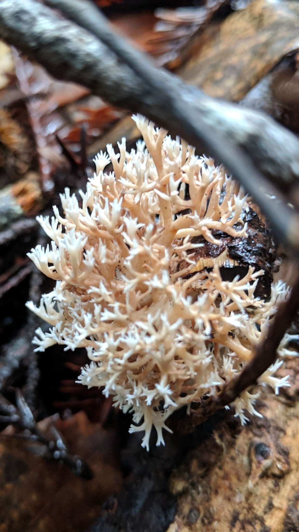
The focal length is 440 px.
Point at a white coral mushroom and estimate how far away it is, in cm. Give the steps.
Position in the image: (147, 281)
Opposite edges: (134, 118), (161, 440)
Apparent size = √((161 − 134)² + (440 − 118)²) = 323 px
Physical size ≈ 6.0 cm
Distance = focal length × physical size / apparent size = 440 × 6.0 / 323 = 8.2 cm
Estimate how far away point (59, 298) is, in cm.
8.3
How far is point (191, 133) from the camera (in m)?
0.04
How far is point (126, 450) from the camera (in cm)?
10.2
